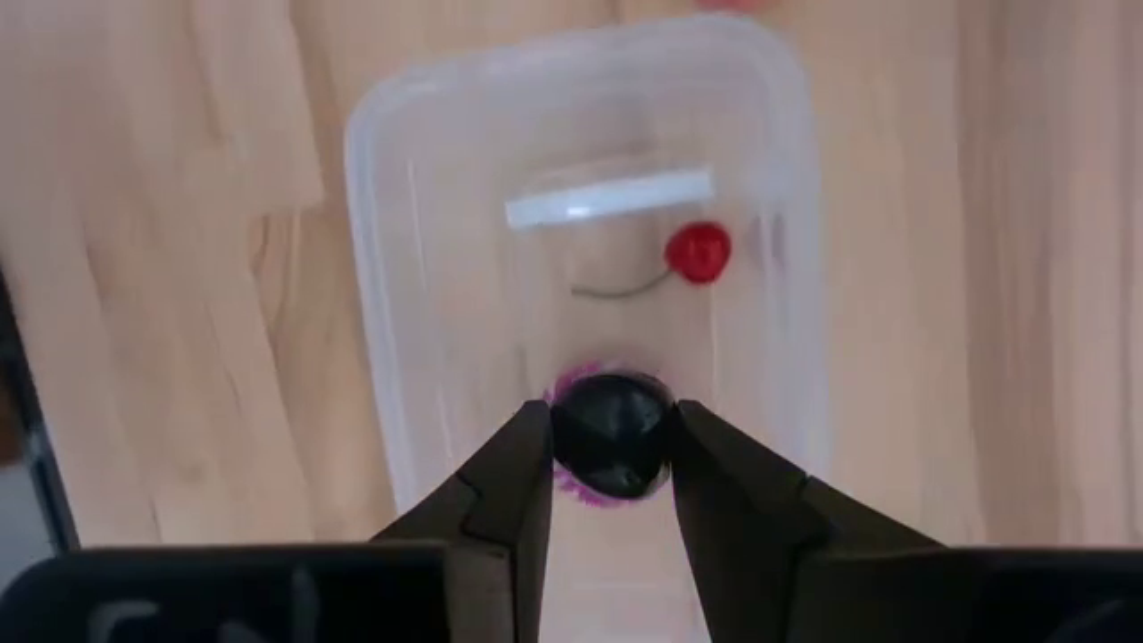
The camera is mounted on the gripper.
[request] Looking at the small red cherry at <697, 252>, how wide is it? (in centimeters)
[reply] 2.1 cm
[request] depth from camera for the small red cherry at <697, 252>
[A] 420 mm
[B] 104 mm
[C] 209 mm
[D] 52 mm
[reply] C
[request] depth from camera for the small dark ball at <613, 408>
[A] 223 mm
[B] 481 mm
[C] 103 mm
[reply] C
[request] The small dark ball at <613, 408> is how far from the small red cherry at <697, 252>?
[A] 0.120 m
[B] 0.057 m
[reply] A
